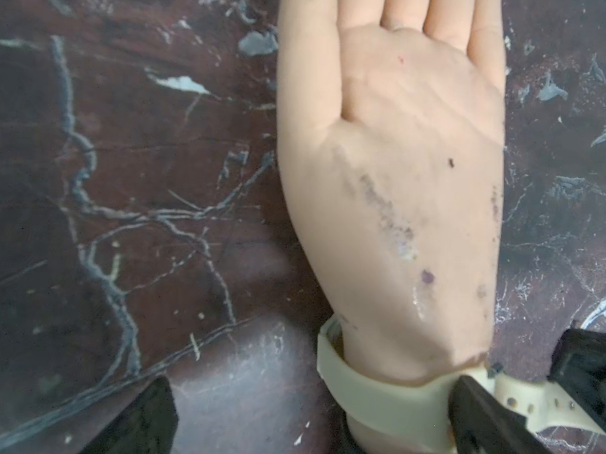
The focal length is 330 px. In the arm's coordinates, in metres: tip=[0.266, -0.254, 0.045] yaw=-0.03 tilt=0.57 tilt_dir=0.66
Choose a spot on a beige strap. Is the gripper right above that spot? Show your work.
Beige strap: at (405, 411)
Where the gripper would land: (275, 340)
Error right in the image ≈ 0.024 m
Error up in the image ≈ -0.004 m
Image right, in the arm's axes = (cos(yaw), sin(yaw)) = (cos(-0.03), sin(-0.03)) = (1.000, -0.030)
Image up, in the arm's axes = (-sin(yaw), cos(yaw)) = (0.030, 1.000)
Move = error right · image right + error up · image up = 0.024 · (1.000, -0.030) + (-0.004) · (0.030, 1.000) = (0.024, -0.005) m
Target = tip + move = (0.266, -0.254) + (0.024, -0.005) = (0.290, -0.259) m
Length of the move = √(0.024² + (-0.005)²) = 0.025 m
Lined up (within 0.02 m)? 0.025 ≥ 0.02, so no
